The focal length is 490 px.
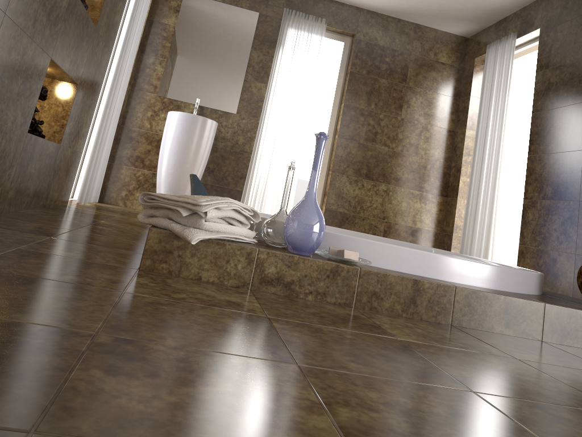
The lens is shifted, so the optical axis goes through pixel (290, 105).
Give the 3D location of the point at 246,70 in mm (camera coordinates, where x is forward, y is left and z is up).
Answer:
(4902, 440, 350)

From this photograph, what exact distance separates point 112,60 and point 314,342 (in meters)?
3.94

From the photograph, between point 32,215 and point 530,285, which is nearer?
point 530,285

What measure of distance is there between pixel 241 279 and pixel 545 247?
9.65 ft

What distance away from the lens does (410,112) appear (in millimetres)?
5174

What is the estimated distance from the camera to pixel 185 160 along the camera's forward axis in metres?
4.21

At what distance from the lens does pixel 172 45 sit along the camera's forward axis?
4.79m

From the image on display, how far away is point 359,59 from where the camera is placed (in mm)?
5162

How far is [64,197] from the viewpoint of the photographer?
10.3 ft

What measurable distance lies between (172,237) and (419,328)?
2.52ft

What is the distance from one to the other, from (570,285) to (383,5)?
9.96ft

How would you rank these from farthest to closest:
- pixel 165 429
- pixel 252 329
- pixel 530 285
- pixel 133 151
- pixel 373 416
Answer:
pixel 133 151 → pixel 530 285 → pixel 252 329 → pixel 373 416 → pixel 165 429

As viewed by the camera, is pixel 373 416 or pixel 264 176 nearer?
pixel 373 416

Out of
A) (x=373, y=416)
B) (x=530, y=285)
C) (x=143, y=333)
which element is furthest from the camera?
(x=530, y=285)

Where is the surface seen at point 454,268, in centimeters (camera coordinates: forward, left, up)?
(176, -58, -58)

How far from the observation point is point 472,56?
5.29 meters

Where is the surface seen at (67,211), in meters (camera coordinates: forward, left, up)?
(2.84, 1.29, -0.61)

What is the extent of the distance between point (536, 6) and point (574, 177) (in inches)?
65.8

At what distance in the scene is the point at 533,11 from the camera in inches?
173

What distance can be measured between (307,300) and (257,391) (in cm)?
85

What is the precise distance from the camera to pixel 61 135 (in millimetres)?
2773

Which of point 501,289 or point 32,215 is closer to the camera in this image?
point 501,289

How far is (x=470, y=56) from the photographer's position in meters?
5.33
